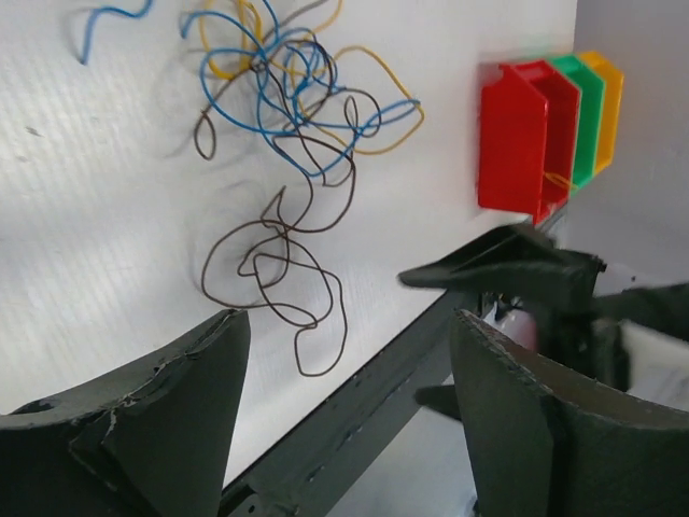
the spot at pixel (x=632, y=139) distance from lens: 0.814 metres.
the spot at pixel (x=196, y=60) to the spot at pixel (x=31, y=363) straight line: 0.183 metres.
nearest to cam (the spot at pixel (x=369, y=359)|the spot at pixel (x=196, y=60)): The spot at pixel (x=196, y=60).
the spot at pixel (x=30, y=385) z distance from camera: 0.235 metres.
